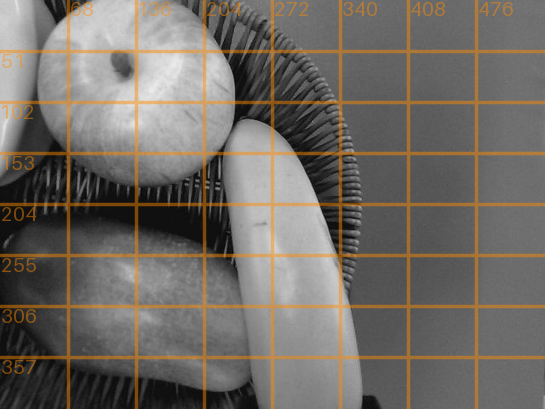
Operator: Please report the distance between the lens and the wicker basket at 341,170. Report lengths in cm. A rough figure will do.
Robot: About 19 centimeters from the camera.
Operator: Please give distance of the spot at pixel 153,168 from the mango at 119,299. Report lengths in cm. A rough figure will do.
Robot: Just about 5 centimeters.
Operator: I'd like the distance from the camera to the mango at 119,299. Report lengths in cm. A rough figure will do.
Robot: Looks like 15 centimeters.
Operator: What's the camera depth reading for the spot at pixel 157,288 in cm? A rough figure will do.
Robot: About 15 centimeters.
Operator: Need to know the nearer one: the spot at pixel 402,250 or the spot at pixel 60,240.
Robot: The spot at pixel 60,240 is nearer the lens.
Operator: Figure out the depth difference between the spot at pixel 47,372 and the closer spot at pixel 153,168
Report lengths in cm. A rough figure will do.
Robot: 4 centimeters behind.
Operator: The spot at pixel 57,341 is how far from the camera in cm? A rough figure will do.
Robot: Somewhere near 16 centimeters.
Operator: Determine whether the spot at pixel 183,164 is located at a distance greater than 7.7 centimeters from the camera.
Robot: Yes
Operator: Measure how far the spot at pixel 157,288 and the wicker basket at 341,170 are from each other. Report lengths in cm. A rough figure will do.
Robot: I get 10 centimeters.
